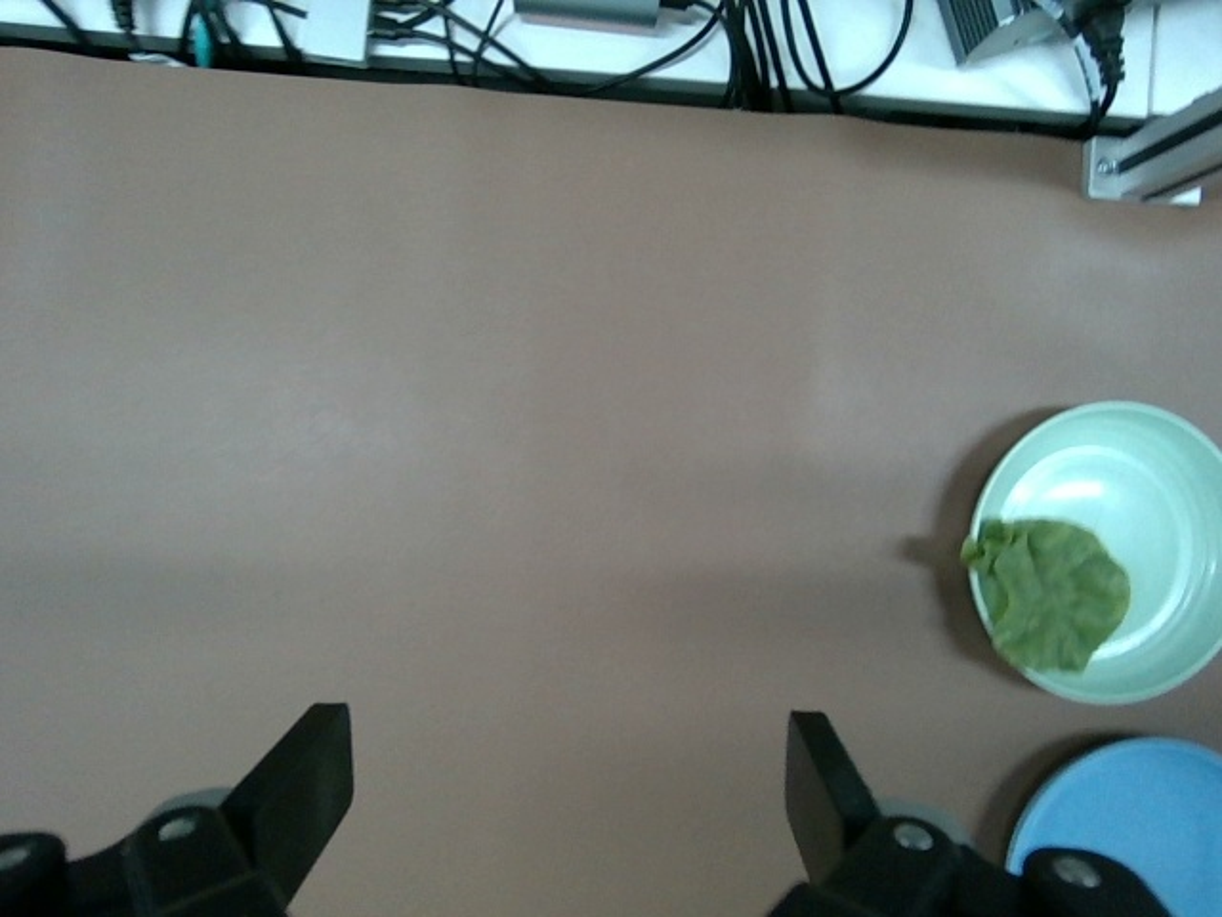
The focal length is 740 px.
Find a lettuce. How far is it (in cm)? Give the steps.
Location: (1045, 595)
Edge pixels: (1045, 520), (1045, 673)
Size in the image = 673 − 520 = 153 px
True size ≈ 10.2 cm
Depth = focal length × true size / size in the image = 740 × 10.2 / 153 = 49.3 cm
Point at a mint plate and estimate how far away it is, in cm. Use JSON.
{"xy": [1146, 478], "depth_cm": 50.1}
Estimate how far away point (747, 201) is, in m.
0.488
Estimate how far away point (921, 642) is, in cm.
50.1
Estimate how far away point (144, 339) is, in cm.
46.2
